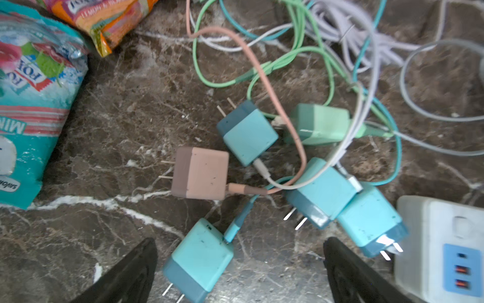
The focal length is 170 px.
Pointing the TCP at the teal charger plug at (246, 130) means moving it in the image up.
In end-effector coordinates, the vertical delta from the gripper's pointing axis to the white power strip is 2.1 inches down.
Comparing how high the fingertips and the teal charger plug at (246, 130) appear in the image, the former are lower.
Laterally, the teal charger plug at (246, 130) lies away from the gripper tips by 0.3 inches to the right.
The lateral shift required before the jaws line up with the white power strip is 6.5 inches to the right.
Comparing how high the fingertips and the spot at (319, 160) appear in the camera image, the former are lower.
